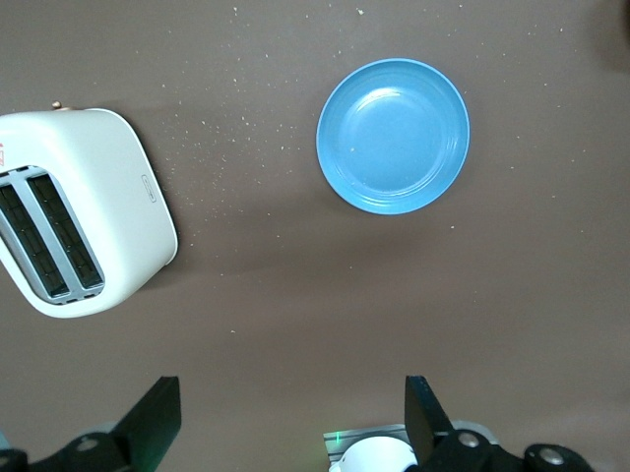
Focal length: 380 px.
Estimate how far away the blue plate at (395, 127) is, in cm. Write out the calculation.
True size ≈ 19.6 cm
Edge pixels: (392, 59), (392, 213)
Size in pixels = 213 − 59 = 154 px
Depth = focal length × true size / size in pixels = 380 × 19.6 / 154 = 48.4 cm
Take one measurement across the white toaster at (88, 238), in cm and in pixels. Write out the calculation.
True size ≈ 23.9 cm
Edge pixels: (88, 109), (88, 314)
Size in pixels = 314 − 109 = 205 px
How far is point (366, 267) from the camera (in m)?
0.579
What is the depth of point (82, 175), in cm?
38.2
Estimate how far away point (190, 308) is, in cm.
60.5
